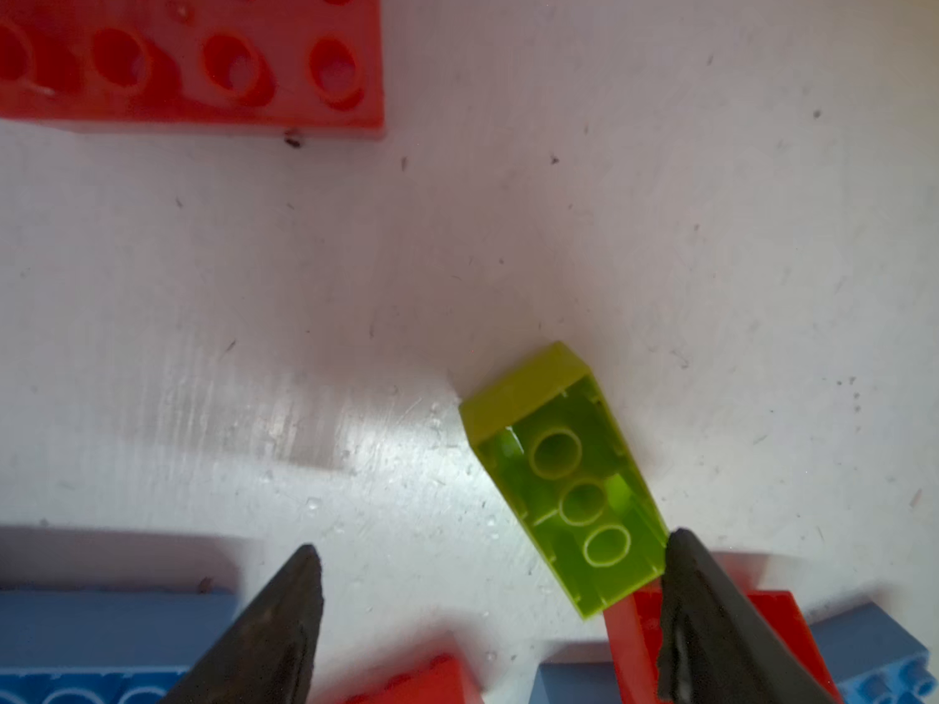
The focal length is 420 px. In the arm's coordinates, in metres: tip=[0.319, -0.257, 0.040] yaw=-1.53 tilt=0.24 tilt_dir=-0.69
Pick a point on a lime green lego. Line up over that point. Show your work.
Lime green lego: pixel (547, 443)
Spot straight below the gripper: (435, 488)
Error right in the image ≈ 0.025 m
Error up in the image ≈ 0.023 m
Image right, in the arm's axes = (cos(yaw), sin(yaw)) = (cos(-1.53), sin(-1.53)) = (0.041, -0.999)
Image up, in the arm's axes = (-sin(yaw), cos(yaw)) = (0.999, 0.041)
Move = error right · image right + error up · image up = 0.025 · (0.041, -0.999) + 0.023 · (0.999, 0.041) = (0.024, -0.024) m
Target = tip + move = (0.319, -0.257) + (0.024, -0.024) = (0.343, -0.281) m
Length of the move = √(0.024² + (-0.024)²) = 0.034 m
Lined up to begin with (within 0.02 m)? 0.034 ≥ 0.02, so no
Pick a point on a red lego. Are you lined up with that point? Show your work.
Red lego: pixel (94, 48)
Spot straight below the gripper: (435, 488)
Error right in the image ≈ -0.054 m
Error up in the image ≈ 0.096 m
Image right, in the arm's axes = (cos(yaw), sin(yaw)) = (cos(-1.53), sin(-1.53)) = (0.041, -0.999)
Image up, in the arm's axes = (-sin(yaw), cos(yaw)) = (0.999, 0.041)
Move = error right · image right + error up · image up = -0.054 · (0.041, -0.999) + 0.096 · (0.999, 0.041) = (0.094, 0.058) m
Target = tip + move = (0.319, -0.257) + (0.094, 0.058) = (0.413, -0.199) m
Length of the move = √(0.094² + 0.058²) = 0.110 m
Lined up (within 0.02 m)? 0.110 ≥ 0.02, so no
